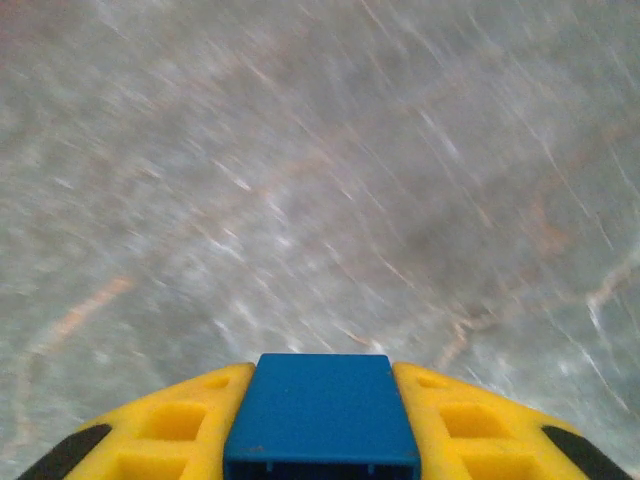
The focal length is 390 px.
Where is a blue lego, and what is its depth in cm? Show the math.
Position in the image: (320, 410)
Opposite edges: (235, 416), (407, 416)
Apparent span = 407 - 235 = 172 px
Physical span ~ 3.1 cm
Distance = focal length * physical span / apparent span = 390 * 3.1 / 172 = 7.0 cm
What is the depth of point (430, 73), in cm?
15.6
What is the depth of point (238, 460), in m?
0.062
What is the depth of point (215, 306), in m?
0.178
